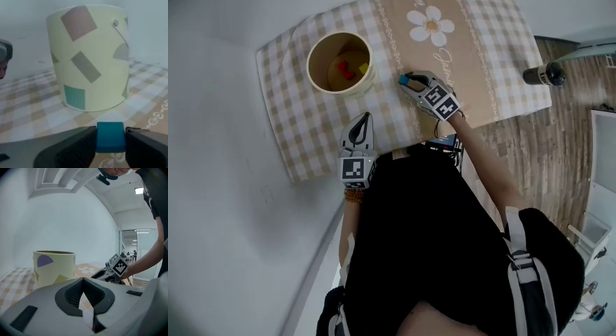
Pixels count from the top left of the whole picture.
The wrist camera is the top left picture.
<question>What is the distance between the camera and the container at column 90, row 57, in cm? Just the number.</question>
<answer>16.2</answer>
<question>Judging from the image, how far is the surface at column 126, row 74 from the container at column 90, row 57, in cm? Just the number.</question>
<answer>9.3</answer>
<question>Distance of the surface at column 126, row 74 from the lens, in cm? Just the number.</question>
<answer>20.4</answer>
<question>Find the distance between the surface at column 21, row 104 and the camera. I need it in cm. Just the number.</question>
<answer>27.5</answer>
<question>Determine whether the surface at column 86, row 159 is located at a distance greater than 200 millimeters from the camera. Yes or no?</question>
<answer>No.</answer>
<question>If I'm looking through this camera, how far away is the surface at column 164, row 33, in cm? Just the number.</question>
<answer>30.1</answer>
